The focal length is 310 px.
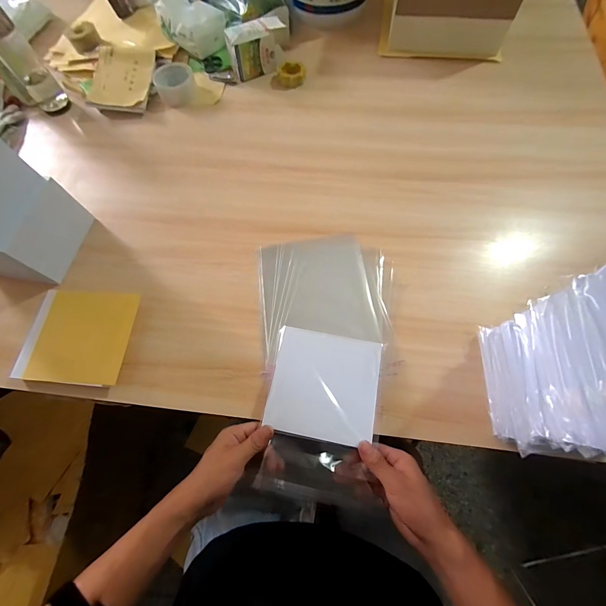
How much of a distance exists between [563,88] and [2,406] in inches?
68.30

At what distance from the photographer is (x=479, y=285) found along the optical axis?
0.533 m

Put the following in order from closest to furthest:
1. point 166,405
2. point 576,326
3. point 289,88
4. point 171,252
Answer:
point 576,326, point 166,405, point 171,252, point 289,88

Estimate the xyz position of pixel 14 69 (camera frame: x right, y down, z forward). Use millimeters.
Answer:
(-613, -498, 667)

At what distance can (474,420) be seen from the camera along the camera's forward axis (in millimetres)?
441

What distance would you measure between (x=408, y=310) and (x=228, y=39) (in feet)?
2.382

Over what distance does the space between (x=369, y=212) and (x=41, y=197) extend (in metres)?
0.587

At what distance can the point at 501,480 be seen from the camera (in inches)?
45.12

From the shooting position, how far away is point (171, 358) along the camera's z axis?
1.652 feet

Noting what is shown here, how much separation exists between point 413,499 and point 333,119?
2.458 feet

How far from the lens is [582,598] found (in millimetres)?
1001

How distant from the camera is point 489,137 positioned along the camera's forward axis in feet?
2.273

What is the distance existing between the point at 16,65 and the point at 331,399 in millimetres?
939

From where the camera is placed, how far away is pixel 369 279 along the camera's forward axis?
546 mm

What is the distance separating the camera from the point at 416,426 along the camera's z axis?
44.6 centimetres

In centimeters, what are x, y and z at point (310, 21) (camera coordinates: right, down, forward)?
(2.0, -74.6, 83.0)

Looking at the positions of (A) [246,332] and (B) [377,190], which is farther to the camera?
(B) [377,190]

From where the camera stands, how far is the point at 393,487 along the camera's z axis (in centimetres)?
38.1

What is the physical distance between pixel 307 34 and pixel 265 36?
0.175 m

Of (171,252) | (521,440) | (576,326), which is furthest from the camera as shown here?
(171,252)

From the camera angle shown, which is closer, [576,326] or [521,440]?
[576,326]

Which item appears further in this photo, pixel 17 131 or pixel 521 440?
pixel 17 131

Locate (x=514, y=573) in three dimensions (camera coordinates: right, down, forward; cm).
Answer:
(68.6, 88.0, 101.9)
